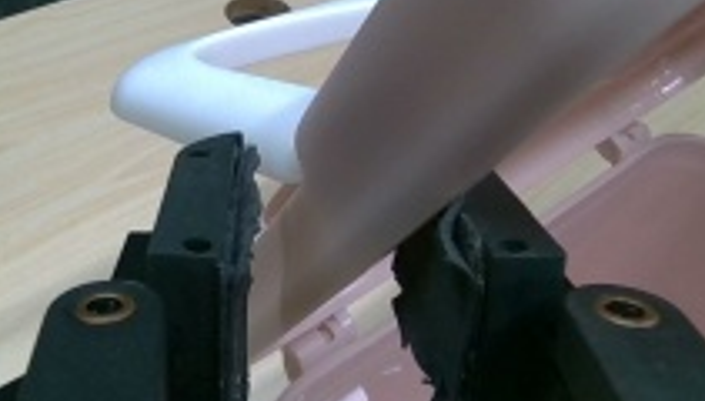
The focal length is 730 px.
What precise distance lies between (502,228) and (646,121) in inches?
17.94

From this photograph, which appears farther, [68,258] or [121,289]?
[68,258]

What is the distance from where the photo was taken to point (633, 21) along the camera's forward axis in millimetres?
63

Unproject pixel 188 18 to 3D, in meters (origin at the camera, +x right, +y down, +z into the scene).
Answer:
(-0.115, -0.128, 0.495)

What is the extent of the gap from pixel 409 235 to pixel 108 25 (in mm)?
439

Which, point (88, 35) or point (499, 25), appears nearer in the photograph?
point (499, 25)

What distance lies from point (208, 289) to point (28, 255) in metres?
0.301

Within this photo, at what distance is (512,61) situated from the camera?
2.71 inches

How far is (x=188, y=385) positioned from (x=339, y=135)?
0.035 metres

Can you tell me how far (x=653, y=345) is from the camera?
6.9 cm

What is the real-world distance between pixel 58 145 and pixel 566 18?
1.237 ft

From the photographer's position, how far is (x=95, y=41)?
460 millimetres

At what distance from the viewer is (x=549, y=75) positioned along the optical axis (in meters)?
0.067

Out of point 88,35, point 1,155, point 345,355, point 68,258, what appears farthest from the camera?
point 88,35

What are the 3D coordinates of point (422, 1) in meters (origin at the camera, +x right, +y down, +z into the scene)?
(0.007, -0.021, 0.077)

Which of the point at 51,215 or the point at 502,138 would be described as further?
the point at 51,215

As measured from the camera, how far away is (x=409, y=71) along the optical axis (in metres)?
0.080

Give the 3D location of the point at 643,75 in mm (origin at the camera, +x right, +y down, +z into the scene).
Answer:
(95, -42, 250)

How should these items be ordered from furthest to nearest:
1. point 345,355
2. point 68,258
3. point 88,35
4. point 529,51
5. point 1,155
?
point 88,35, point 1,155, point 68,258, point 345,355, point 529,51

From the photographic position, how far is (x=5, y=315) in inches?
12.44

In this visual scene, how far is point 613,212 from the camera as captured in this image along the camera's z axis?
283 millimetres

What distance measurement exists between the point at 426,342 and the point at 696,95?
0.503 meters

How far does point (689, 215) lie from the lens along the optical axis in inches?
11.90
